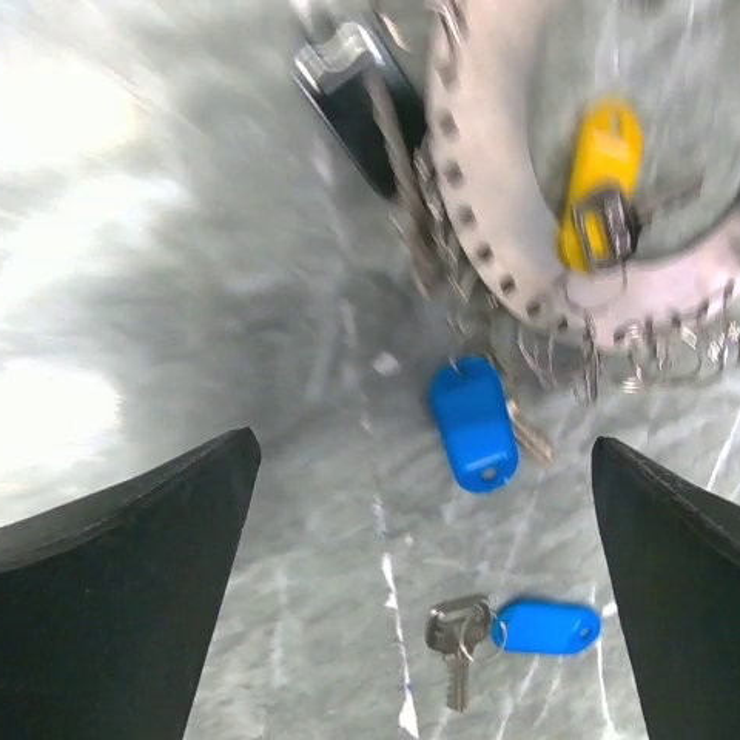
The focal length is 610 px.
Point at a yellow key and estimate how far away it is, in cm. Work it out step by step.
Location: (609, 139)
Edges: (585, 271), (620, 100)
Size in pixels = sqrt((620 - 585)^2 + (271 - 100)^2) = 175 px
Actual size ≈ 4.9 cm
Distance from the camera = focal length * actual size / size in pixels = 610 * 4.9 / 175 = 17.1 cm
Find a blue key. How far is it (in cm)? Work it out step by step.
Location: (469, 407)
Edges: (457, 363), (493, 489)
Size in pixels = sqrt((493 - 457)^2 + (489 - 363)^2) = 131 px
Actual size ≈ 4.0 cm
Distance from the camera = focal length * actual size / size in pixels = 610 * 4.0 / 131 = 18.6 cm
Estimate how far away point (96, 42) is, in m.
0.13
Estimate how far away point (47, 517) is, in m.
0.09
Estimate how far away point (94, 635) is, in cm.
8.2
